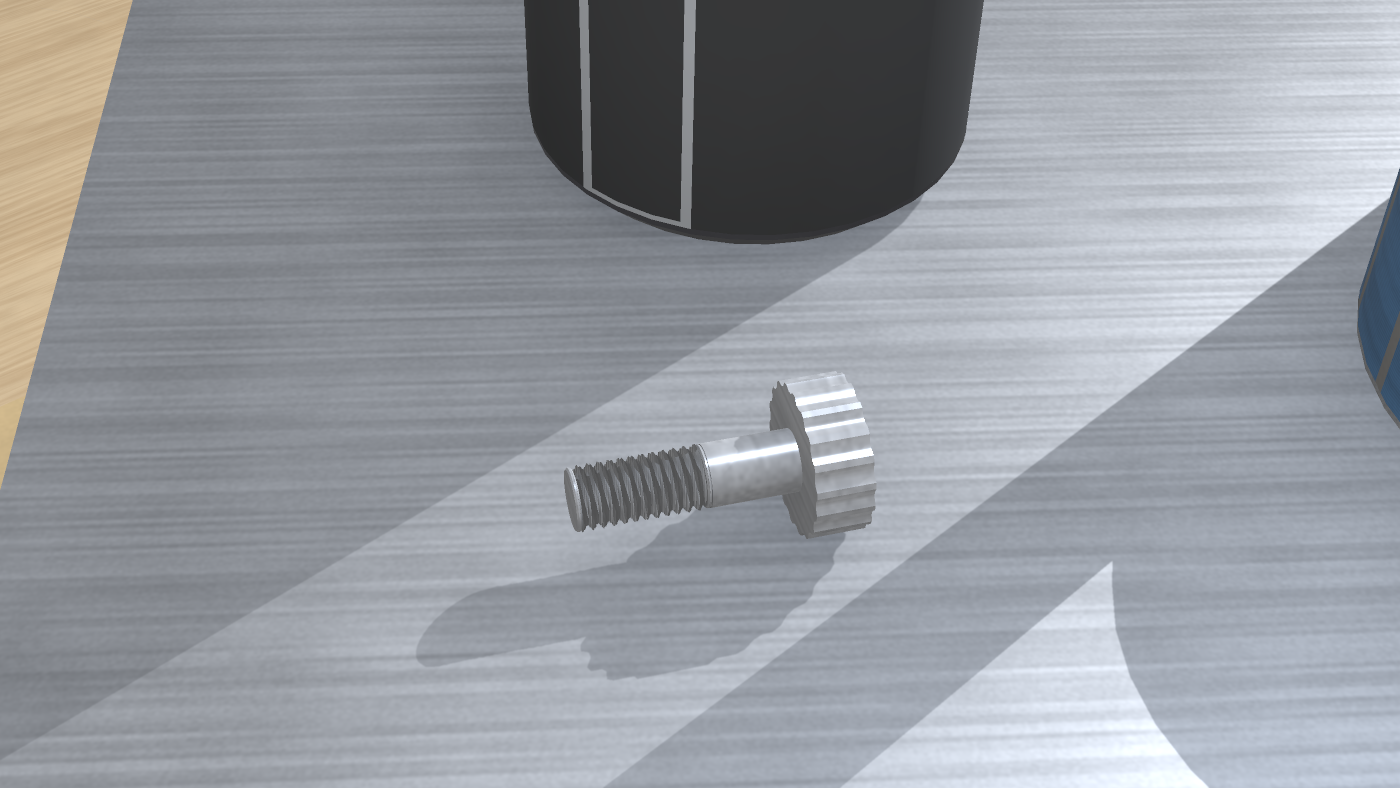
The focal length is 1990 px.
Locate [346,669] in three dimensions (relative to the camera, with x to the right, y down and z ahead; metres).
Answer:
(-0.040, 0.031, 0.226)

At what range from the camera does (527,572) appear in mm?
237

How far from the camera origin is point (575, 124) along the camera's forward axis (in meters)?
0.277

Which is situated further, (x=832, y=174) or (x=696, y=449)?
(x=832, y=174)

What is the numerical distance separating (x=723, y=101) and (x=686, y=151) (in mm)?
10

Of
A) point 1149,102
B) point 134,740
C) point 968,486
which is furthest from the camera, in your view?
point 1149,102

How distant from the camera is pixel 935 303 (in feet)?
0.900

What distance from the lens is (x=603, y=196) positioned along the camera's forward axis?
28.1cm

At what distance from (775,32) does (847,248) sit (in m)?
0.040

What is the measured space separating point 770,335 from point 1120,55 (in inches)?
3.55

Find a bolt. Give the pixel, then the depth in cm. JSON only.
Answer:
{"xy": [776, 462], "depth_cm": 23.4}

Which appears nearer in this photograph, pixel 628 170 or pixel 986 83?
pixel 628 170

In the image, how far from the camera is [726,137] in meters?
0.265

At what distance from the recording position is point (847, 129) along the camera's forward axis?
26.7 cm

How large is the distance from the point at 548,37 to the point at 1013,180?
73mm

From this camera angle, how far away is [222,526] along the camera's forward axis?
0.241m

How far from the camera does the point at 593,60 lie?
0.875 feet

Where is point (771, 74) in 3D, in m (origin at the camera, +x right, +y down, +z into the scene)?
(0.009, -0.041, 0.258)
